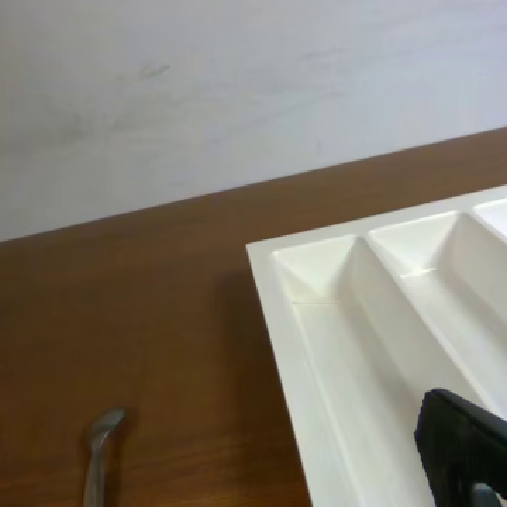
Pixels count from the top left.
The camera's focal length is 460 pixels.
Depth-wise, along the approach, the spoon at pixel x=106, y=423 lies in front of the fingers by 16.2 cm.
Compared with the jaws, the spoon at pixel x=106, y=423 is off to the left.
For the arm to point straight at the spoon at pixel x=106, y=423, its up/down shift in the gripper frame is 17.2 cm down.
